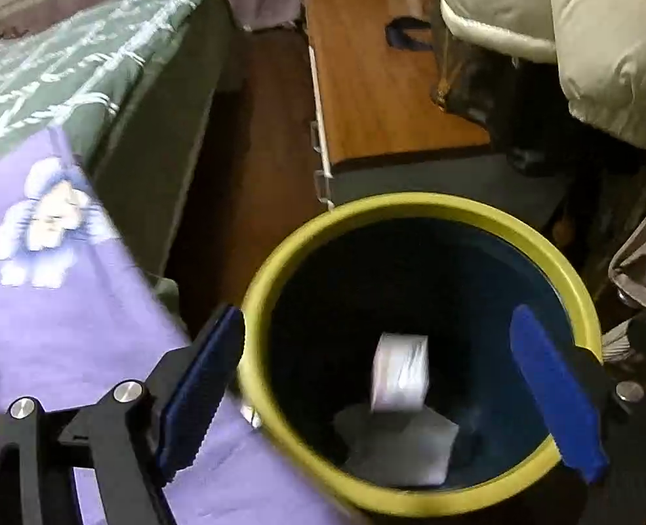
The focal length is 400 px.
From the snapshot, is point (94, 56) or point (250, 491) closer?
point (250, 491)

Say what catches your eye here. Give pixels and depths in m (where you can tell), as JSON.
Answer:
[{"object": "wooden cabinet", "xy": [376, 83], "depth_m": 0.696}, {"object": "pink drink carton", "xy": [401, 371]}, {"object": "green bed", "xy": [16, 88]}, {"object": "purple flowered tablecloth", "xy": [67, 318], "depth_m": 0.213}, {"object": "crumpled white tissue", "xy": [396, 450], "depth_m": 0.386}]

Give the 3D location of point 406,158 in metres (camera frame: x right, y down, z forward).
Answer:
(0.122, -0.151, 0.564)

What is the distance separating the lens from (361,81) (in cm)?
71.1

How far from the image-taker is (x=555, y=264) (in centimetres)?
26.1

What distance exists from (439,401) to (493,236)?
22.8 cm

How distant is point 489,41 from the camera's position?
0.965 feet

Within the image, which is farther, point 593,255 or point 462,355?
point 593,255

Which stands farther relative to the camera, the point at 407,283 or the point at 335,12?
the point at 335,12

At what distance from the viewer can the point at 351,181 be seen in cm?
58.0

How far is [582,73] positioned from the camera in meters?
0.212

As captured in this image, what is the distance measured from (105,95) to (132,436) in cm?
97.0

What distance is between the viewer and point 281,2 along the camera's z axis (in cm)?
235.0

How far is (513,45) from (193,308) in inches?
43.62

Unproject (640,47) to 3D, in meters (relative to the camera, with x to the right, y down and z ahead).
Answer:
(0.198, -0.129, 0.166)

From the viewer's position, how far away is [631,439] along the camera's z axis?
5.6 cm

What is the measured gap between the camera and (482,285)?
0.340 meters

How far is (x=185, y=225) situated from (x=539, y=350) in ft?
4.685
